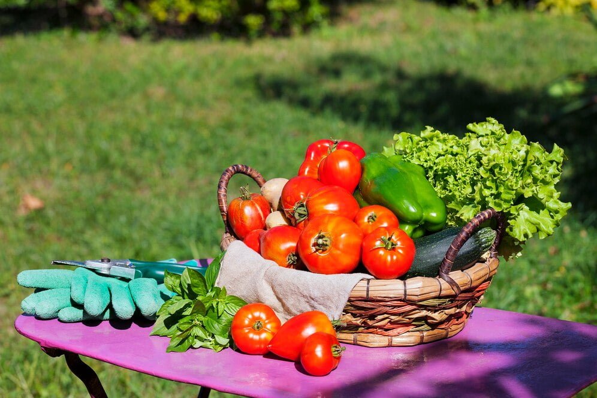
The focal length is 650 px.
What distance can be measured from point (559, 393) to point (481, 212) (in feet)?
1.83

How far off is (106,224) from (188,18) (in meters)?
6.84

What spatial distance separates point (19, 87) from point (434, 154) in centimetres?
687

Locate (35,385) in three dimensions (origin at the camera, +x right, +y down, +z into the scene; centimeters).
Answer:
(-139, 98, 343)

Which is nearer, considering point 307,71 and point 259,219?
point 259,219

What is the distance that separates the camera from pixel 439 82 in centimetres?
841

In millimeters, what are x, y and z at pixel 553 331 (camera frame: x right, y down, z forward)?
(886, 459, 2252)

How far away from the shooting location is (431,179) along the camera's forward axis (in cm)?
244

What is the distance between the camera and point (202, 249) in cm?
468

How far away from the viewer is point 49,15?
11.3 metres

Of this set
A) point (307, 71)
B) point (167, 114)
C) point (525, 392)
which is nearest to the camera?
point (525, 392)

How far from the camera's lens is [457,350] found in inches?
82.4

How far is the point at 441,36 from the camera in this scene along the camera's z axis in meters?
10.3

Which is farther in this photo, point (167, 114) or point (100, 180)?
point (167, 114)

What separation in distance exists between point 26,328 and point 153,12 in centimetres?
933

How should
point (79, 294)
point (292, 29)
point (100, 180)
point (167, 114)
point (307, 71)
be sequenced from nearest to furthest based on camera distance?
1. point (79, 294)
2. point (100, 180)
3. point (167, 114)
4. point (307, 71)
5. point (292, 29)

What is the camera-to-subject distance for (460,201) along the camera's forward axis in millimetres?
2318

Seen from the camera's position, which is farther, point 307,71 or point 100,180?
point 307,71

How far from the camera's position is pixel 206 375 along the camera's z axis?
6.10 ft

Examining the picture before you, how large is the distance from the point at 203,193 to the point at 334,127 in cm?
184

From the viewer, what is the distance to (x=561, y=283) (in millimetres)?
4359

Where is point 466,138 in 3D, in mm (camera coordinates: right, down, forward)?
(608, -221, 2352)

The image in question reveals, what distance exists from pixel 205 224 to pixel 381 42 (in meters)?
6.21
